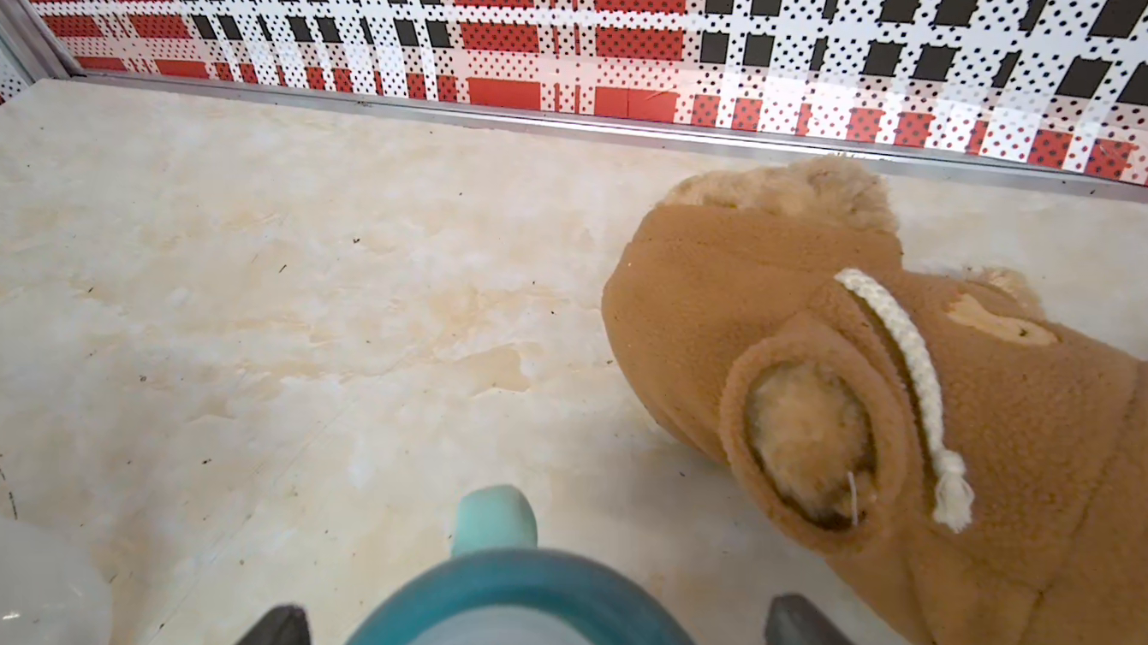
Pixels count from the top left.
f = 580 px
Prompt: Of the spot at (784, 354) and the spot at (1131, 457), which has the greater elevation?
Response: It's the spot at (784, 354).

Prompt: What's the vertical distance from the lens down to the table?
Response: It's 23.7 cm up.

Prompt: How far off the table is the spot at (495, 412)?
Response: It's 0.0 cm up.

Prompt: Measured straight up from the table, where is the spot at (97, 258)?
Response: Its height is 0.0 cm.

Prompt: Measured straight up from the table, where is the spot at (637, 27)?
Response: It's 4.3 cm up.

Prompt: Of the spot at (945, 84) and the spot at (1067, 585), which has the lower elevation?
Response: It's the spot at (945, 84).

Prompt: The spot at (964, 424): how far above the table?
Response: Its height is 9.6 cm.

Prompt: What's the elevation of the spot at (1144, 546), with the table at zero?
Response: Its height is 9.6 cm.

